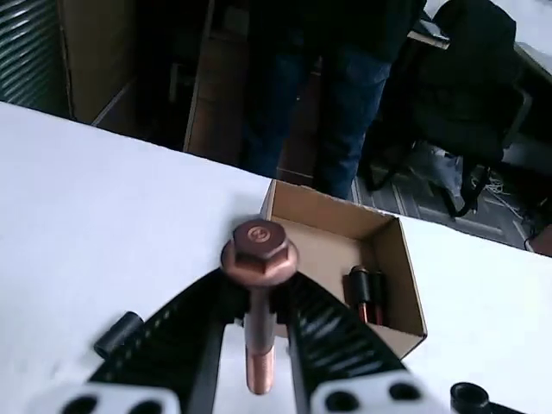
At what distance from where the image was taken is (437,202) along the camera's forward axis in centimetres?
187.9

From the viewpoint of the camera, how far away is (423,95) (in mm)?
1589

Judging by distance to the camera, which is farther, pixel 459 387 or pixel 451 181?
pixel 451 181

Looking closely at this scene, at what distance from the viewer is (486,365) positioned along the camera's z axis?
39.4 cm

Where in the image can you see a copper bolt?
[259,345]

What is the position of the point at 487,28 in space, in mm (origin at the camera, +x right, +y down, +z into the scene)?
(804, -680, 1489)

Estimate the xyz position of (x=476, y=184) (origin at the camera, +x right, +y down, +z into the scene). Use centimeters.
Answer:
(96.6, -11.0, 189.6)

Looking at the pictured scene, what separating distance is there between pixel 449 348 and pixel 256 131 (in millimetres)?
802

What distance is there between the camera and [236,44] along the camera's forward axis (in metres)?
1.07

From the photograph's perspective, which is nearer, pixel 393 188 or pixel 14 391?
pixel 14 391

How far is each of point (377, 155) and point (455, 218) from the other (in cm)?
47.0

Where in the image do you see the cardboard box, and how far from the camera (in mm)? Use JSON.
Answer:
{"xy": [406, 285], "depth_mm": 379}

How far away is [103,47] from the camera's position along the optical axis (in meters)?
1.14

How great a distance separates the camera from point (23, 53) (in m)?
0.80

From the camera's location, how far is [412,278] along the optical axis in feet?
1.23

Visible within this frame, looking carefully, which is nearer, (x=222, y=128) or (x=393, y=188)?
(x=222, y=128)

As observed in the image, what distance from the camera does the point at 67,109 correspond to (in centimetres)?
102.9

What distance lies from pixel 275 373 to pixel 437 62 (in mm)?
1527

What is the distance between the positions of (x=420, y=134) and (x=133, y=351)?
1608 millimetres
